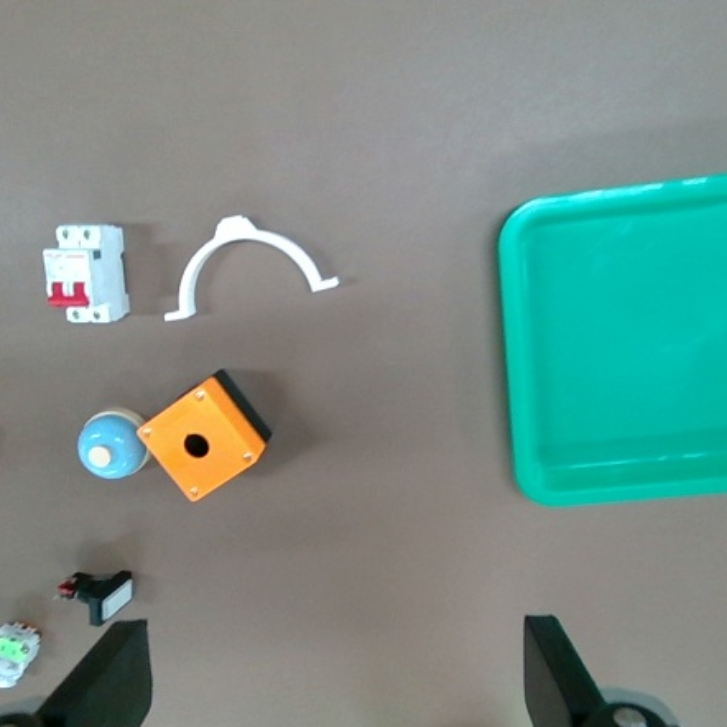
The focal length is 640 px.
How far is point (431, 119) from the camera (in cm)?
50.3
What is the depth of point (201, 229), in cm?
53.8
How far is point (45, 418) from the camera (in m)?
0.598
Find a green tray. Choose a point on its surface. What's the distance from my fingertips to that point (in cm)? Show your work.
Where the fingertips would meet: pixel (337, 629), depth ~ 16.4 cm
Green tray: pixel (701, 328), depth ~ 53.7 cm
Ahead = object depth - fingertip depth = 53.7 - 16.4 = 37.3 cm
Right of the fingertips ~ 28.4 cm
Down from the fingertips ~ -11.8 cm
Total distance = sqrt(ahead**2 + right**2 + down**2) = sqrt(37.3**2 + 28.4**2 + (-11.8)**2) = 48.3 cm
